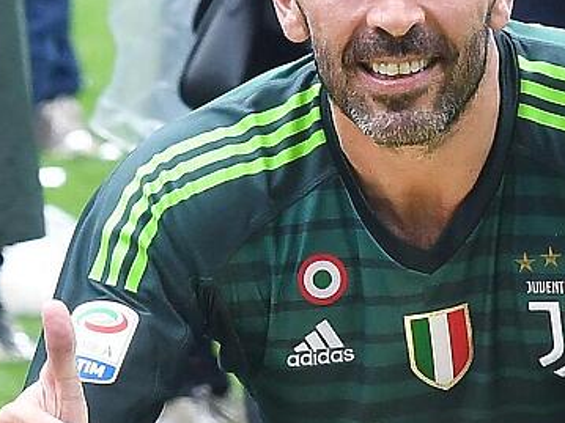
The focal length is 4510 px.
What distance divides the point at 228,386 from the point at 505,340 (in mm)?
3449

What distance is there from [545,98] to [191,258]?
17.2 inches

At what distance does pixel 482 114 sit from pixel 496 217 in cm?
12

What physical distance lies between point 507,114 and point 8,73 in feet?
6.27

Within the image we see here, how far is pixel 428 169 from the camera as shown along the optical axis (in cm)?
502

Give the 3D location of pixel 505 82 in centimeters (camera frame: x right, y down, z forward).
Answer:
(25, -15, 509)

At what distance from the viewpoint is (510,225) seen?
504 centimetres

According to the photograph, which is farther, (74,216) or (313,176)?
(74,216)

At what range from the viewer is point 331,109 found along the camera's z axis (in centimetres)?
511

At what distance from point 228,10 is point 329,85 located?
1.79 meters

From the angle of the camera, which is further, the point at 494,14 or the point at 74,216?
the point at 74,216

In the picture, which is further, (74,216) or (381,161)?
(74,216)

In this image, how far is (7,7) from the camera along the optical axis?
22.4ft

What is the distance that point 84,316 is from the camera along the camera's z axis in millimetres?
4989

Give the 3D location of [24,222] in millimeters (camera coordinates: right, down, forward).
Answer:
(-396, 17, 6941)

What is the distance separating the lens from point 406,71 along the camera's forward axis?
4797 millimetres

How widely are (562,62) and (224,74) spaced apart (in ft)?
4.93

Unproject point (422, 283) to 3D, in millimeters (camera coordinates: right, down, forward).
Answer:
(156, 81, 5032)

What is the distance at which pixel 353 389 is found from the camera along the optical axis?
16.8 feet

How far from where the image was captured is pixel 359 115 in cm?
483

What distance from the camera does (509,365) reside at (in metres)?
5.07
